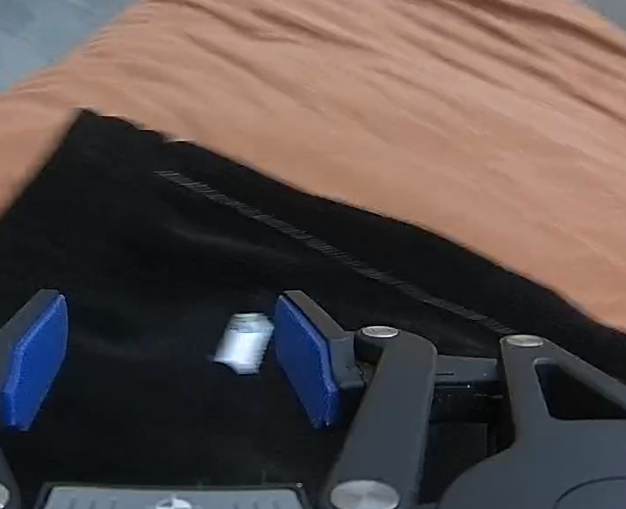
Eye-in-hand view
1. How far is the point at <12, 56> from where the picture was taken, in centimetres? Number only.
133.5
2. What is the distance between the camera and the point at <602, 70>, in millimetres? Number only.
888
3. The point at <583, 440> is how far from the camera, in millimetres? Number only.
76
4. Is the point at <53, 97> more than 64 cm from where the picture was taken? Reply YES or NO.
NO.
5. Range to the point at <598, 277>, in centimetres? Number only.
48.6
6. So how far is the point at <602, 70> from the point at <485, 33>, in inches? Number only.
9.2
